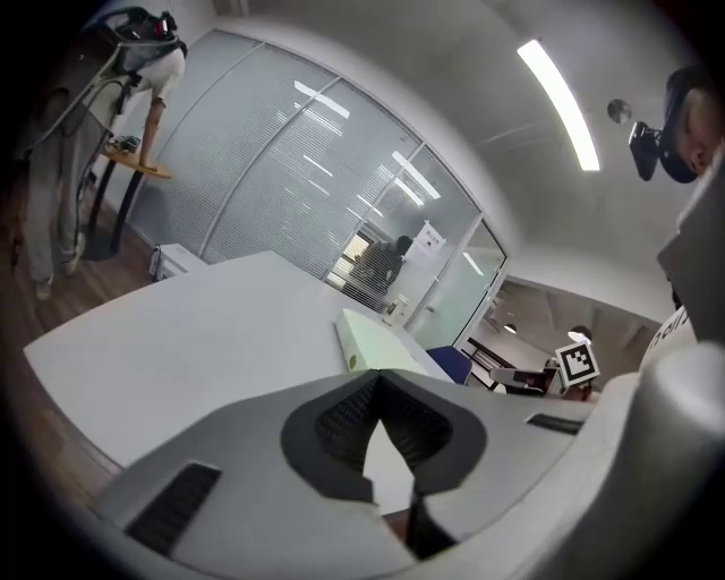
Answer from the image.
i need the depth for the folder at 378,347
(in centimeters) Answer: I'd estimate 42.5 centimeters.
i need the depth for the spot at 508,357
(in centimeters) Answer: I'd estimate 341.4 centimeters.
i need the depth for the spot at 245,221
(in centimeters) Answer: I'd estimate 117.4 centimeters.
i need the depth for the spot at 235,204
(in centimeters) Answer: I'd estimate 110.8 centimeters.
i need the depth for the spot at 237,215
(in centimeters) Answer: I'd estimate 114.1 centimeters.
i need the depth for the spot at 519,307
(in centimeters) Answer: I'd estimate 348.2 centimeters.
